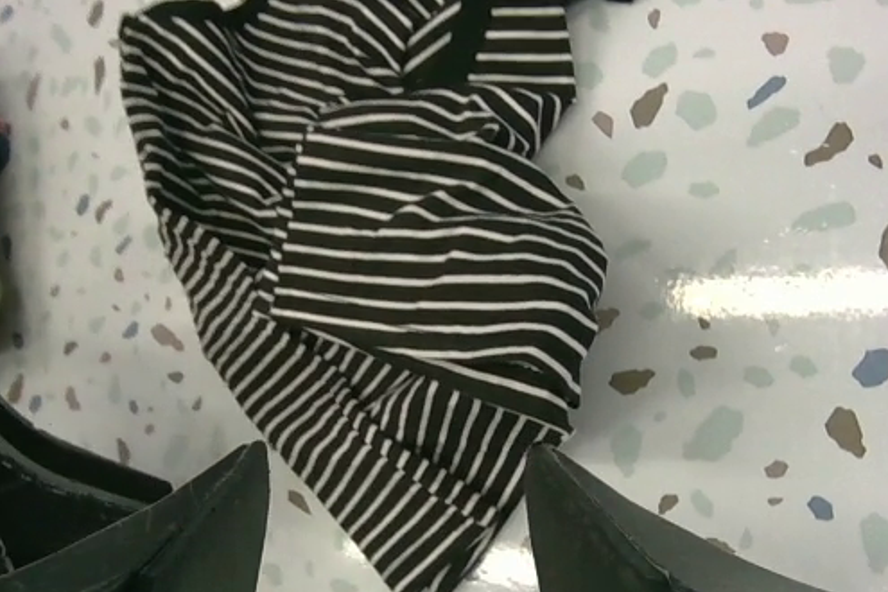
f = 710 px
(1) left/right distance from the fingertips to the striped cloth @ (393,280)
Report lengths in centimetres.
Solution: 0.2 left
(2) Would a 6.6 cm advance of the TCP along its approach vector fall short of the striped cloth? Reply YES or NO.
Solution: YES
